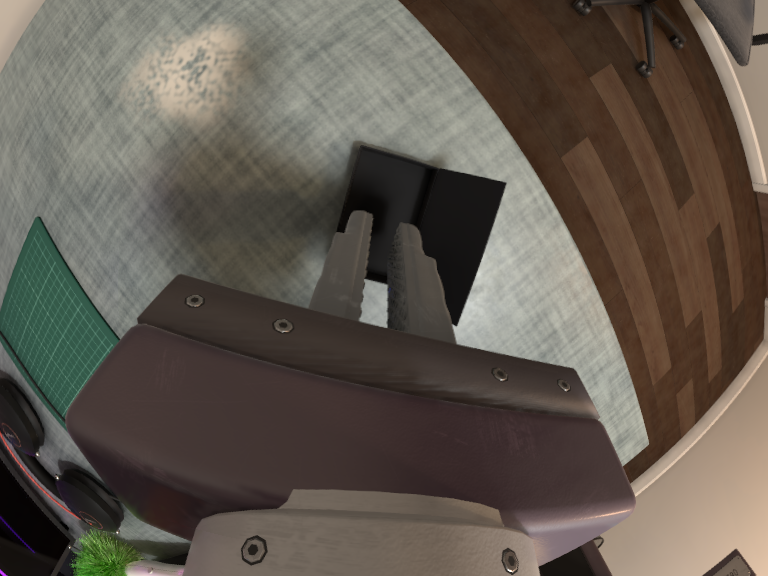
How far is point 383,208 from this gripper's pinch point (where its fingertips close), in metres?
0.04

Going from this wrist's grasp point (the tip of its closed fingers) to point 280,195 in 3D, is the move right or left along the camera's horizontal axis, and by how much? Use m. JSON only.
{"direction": "left", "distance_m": 0.067}

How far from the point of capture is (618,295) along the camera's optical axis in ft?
3.46

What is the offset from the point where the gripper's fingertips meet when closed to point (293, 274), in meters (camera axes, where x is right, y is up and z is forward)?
(-0.061, -0.018, 0.044)

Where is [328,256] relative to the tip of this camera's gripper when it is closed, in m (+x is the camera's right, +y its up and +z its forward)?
(-0.018, -0.016, -0.062)

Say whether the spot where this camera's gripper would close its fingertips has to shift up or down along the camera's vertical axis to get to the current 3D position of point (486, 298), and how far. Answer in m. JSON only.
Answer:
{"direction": "down", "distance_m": 0.035}

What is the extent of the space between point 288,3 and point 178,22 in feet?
0.28

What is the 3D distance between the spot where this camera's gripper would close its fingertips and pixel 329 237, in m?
0.05

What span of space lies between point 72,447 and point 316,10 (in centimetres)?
55.8

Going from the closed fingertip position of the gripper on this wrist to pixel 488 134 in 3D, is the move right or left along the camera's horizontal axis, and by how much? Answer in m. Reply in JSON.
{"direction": "right", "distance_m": 0.073}

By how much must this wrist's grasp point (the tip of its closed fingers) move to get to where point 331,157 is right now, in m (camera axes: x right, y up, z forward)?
(-0.032, 0.057, 0.022)

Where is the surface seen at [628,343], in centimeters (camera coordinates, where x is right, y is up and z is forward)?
(100.5, -22.8, 112.7)

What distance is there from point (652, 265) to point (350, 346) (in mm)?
1427

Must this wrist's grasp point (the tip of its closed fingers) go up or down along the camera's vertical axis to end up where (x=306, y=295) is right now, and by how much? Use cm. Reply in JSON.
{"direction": "down", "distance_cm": 3.3}

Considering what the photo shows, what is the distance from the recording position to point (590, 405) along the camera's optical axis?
0.07m

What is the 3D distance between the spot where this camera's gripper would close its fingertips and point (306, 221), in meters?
0.06

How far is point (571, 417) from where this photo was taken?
0.07m

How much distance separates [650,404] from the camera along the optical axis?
126.2cm

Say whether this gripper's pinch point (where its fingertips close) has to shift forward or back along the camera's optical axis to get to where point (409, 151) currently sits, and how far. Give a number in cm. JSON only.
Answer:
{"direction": "forward", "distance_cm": 2.3}

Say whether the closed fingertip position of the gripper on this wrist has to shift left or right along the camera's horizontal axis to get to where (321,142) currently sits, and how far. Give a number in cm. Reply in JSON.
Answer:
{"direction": "left", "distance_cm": 3.8}
